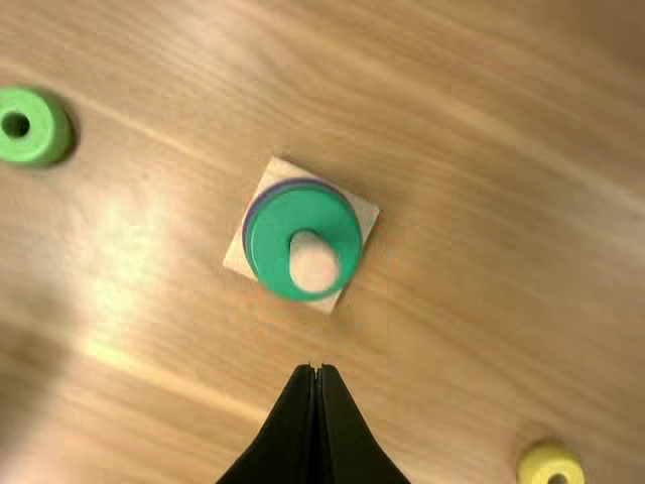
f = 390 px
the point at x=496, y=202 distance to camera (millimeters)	301
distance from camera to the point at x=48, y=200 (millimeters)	276
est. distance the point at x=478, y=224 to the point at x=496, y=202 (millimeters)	22
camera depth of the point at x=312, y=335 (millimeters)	299
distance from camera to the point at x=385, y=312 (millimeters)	302
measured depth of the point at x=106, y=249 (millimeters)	282
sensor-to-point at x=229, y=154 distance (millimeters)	283
